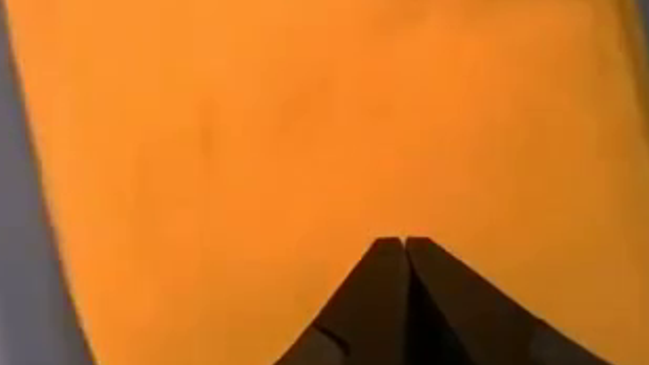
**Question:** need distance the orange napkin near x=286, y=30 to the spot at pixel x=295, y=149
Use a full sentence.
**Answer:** In the real scene, the orange napkin near x=286, y=30 and the spot at pixel x=295, y=149 are separated by 0.9 in, point to point.

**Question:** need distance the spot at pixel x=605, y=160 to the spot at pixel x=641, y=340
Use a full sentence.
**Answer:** In the real scene, the spot at pixel x=605, y=160 and the spot at pixel x=641, y=340 are separated by 1.3 in, point to point.

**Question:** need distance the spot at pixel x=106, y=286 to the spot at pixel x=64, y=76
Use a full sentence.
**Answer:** In the real scene, the spot at pixel x=106, y=286 and the spot at pixel x=64, y=76 are separated by 1.7 in, point to point.

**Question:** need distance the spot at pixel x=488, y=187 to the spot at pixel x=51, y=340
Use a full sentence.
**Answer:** In the real scene, the spot at pixel x=488, y=187 and the spot at pixel x=51, y=340 are separated by 3.5 in, point to point.

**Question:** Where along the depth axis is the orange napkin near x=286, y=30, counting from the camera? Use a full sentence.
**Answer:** In camera coordinates, the orange napkin near x=286, y=30 has a depth of 5.3 in.

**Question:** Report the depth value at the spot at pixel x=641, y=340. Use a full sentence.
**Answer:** The spot at pixel x=641, y=340 is at a depth of 4.8 in.

